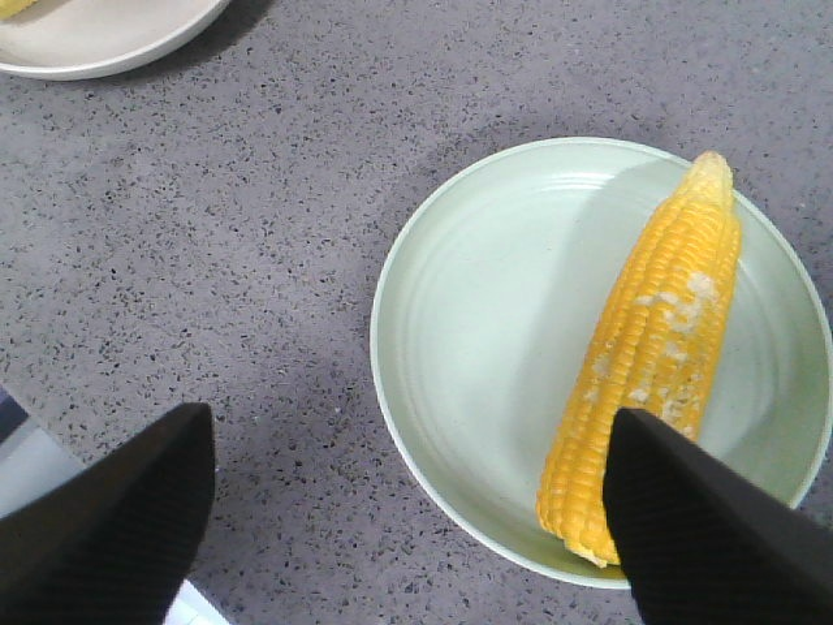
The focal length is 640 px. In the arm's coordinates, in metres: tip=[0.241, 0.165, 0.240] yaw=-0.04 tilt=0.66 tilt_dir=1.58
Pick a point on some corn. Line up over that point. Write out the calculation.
Corn: pixel (652, 357)
Going straight down, the gripper lands at: (419, 470)
Offset right in the picture ≈ 0.082 m
Offset up in the picture ≈ 0.038 m
Picture right, in the arm's axes = (cos(yaw), sin(yaw)) = (cos(-0.04), sin(-0.04)) = (0.999, -0.040)
Picture up, in the arm's axes = (-sin(yaw), cos(yaw)) = (0.040, 0.999)
Move = offset right · picture right + offset up · picture up = 0.082 · (0.999, -0.040) + 0.038 · (0.040, 0.999) = (0.083, 0.035) m
Goal = tip + move = (0.241, 0.165) + (0.083, 0.035) = (0.324, 0.200) m
Distance to move = √(0.083² + 0.035²) = 0.090 m
Lined up to begin with (within 0.02 m)? 0.090 ≥ 0.02, so no
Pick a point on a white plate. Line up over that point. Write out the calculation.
White plate: pixel (59, 39)
Going straight down, the gripper lands at: (419, 470)
Offset right in the picture ≈ -0.195 m
Offset up in the picture ≈ 0.221 m
Picture right, in the arm's axes = (cos(yaw), sin(yaw)) = (cos(-0.04), sin(-0.04)) = (0.999, -0.040)
Picture up, in the arm's axes = (-sin(yaw), cos(yaw)) = (0.040, 0.999)
Move = offset right · picture right + offset up · picture up = -0.195 · (0.999, -0.040) + 0.221 · (0.040, 0.999) = (-0.186, 0.229) m
Goal = tip + move = (0.241, 0.165) + (-0.186, 0.229) = (0.055, 0.394) m
Distance to move = √((-0.186)² + 0.229²) = 0.295 m
Lined up to begin with (within 0.02 m)? 0.295 ≥ 0.02, so no
